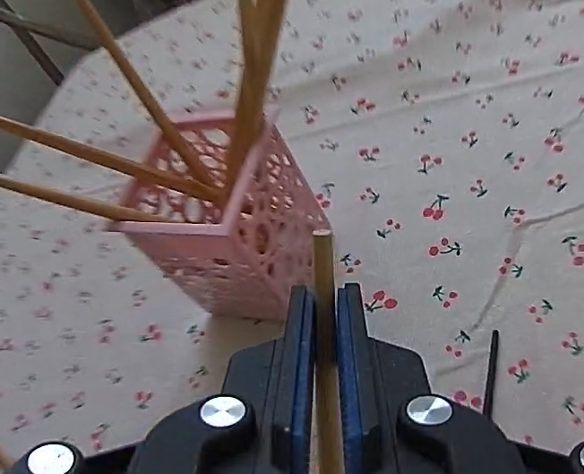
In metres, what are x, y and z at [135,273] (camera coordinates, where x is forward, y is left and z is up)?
(0.392, 0.114, -0.028)

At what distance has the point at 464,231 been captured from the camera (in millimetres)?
305

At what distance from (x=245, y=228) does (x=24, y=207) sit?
0.35 metres

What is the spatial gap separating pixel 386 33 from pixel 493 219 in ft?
0.64

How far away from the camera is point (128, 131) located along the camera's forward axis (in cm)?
48.7

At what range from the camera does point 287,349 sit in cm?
10.2

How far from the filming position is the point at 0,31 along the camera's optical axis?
770mm

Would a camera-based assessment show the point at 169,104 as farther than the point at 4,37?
No

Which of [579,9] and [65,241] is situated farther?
[65,241]

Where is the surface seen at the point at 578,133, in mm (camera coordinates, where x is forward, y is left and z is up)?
(306, -178, 61)

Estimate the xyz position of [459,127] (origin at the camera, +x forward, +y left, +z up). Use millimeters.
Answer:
(347, -110, 71)

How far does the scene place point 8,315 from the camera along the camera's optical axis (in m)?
0.43

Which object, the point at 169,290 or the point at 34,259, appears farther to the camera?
the point at 34,259

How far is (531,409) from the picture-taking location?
23.9 centimetres

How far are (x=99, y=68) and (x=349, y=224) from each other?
413 mm

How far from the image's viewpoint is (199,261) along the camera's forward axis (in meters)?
0.28

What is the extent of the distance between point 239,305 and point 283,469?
244 mm

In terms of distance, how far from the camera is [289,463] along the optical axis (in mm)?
75

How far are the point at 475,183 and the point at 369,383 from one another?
25.5cm

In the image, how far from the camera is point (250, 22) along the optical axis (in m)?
0.23

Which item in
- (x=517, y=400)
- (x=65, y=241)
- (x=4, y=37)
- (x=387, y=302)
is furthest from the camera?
(x=4, y=37)

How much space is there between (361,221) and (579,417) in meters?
0.17

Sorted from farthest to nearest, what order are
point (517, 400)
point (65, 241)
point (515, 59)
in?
point (65, 241) > point (515, 59) > point (517, 400)
